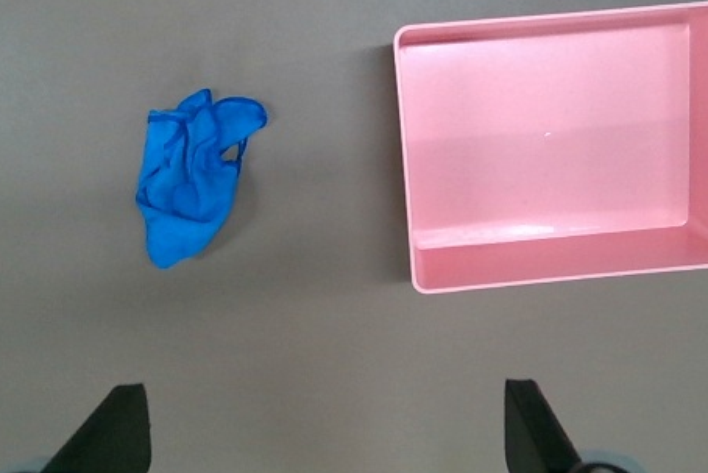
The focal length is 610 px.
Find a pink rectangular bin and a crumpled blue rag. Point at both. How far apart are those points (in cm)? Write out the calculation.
Pink rectangular bin: at (582, 263), depth ≈ 57.6 cm
Crumpled blue rag: at (197, 175), depth ≈ 59.0 cm
Gap across the image ≈ 38.1 cm
Depth gap = 59.0 − 57.6 = 1.4 cm
Total distance = √(gap across the image² + depth gap²) = √(38.1² + 1.4²) = 38.1 cm
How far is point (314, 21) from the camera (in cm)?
59.8
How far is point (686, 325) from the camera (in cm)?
66.2
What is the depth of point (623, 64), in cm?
60.7
